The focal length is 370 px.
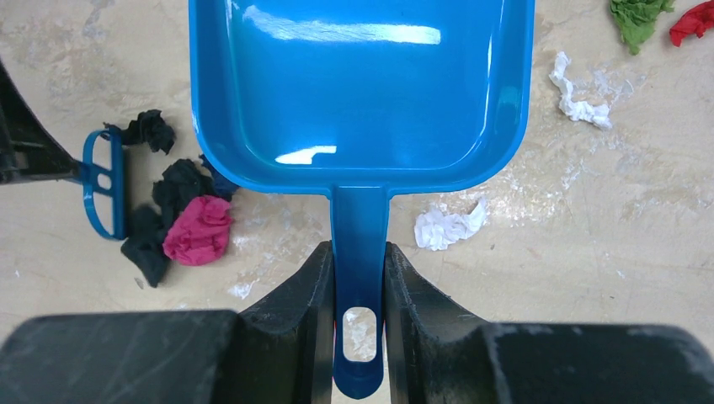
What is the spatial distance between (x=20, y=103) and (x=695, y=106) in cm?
52.3

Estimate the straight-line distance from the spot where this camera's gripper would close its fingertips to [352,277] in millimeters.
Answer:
20

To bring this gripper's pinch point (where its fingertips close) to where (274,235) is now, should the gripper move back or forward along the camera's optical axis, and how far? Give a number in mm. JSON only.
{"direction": "forward", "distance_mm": 210}

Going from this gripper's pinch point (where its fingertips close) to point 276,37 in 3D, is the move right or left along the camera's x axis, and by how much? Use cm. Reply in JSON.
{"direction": "left", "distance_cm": 3.0}

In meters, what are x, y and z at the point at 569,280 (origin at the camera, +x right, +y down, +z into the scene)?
(0.180, 0.065, 0.318)

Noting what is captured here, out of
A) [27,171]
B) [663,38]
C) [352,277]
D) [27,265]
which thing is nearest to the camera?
[352,277]

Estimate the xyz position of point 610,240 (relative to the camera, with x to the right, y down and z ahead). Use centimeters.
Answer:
(21.6, 2.9, 31.7)

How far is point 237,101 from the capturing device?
13.8 cm

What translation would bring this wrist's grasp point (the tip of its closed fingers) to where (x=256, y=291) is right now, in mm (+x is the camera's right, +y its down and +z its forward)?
(-103, 56, 207)

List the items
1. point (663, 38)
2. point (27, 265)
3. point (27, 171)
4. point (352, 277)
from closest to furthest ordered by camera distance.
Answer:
point (352, 277) < point (27, 171) < point (663, 38) < point (27, 265)

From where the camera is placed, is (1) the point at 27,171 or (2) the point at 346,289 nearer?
(2) the point at 346,289

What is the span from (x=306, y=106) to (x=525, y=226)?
10.19 inches

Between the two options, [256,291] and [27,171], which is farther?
[256,291]

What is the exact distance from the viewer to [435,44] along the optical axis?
13.3cm

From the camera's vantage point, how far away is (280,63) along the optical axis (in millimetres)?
136

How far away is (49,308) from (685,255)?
618mm

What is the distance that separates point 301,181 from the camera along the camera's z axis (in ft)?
0.425

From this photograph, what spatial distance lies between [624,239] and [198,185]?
1.286 feet

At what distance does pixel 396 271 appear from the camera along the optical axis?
4.48 inches

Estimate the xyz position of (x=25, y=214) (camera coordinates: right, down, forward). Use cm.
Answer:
(-37.4, 0.8, 40.0)

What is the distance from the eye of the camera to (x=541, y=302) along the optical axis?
320 mm

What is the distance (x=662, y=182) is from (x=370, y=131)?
0.313m

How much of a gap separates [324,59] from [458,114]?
0.177 ft

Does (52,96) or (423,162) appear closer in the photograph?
(423,162)

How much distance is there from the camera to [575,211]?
0.323m

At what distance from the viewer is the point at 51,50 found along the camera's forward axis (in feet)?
1.367

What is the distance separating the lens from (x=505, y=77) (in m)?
0.129
